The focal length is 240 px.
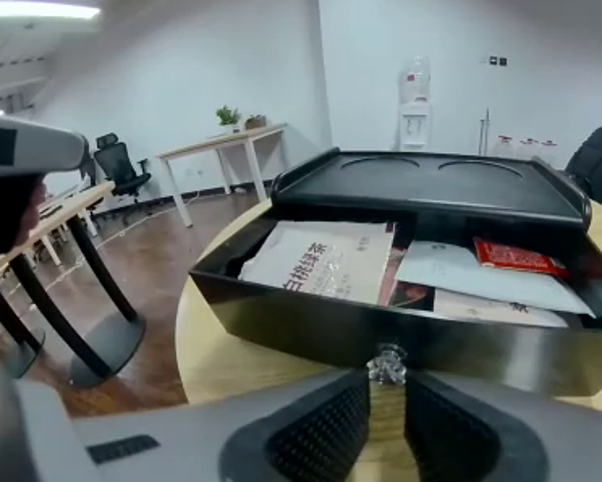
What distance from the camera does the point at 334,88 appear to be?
2.243 m

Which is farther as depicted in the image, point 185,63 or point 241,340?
point 185,63

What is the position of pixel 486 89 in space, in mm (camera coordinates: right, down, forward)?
(1814, -1677, 1847)

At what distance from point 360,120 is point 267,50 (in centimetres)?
128.3

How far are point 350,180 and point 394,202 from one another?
53 mm

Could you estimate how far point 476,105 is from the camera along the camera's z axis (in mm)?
1965

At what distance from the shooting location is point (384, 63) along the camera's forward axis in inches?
82.68

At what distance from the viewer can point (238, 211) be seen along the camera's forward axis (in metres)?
2.666

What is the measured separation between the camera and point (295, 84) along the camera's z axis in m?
2.489

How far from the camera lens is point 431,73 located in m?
1.989

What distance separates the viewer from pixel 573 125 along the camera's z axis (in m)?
1.547

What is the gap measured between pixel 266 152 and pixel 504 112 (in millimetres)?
2789

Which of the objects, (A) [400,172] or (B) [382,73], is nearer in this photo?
(A) [400,172]

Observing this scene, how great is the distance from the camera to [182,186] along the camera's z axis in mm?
3497

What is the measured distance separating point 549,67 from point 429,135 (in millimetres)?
1663

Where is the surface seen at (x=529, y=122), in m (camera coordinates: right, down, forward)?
(2.431, -1.430, 1.790)

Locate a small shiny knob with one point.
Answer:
(387,364)

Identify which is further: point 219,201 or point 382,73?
point 219,201
